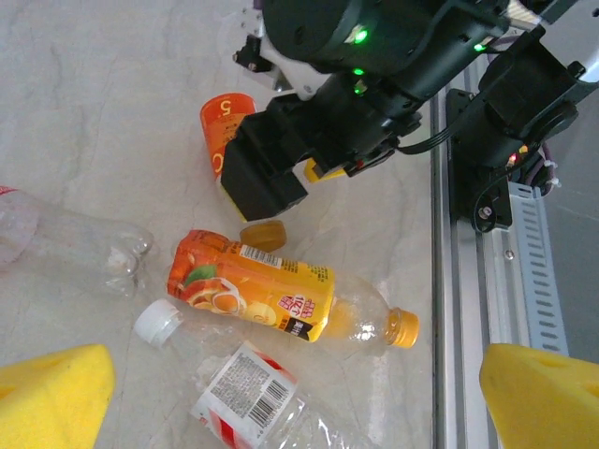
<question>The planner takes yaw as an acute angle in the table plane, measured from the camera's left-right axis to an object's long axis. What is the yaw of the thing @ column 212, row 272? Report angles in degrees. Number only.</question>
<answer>5</answer>
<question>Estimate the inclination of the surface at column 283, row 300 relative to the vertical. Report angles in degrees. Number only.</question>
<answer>62</answer>
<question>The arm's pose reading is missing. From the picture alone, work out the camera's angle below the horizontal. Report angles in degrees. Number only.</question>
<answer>61</answer>
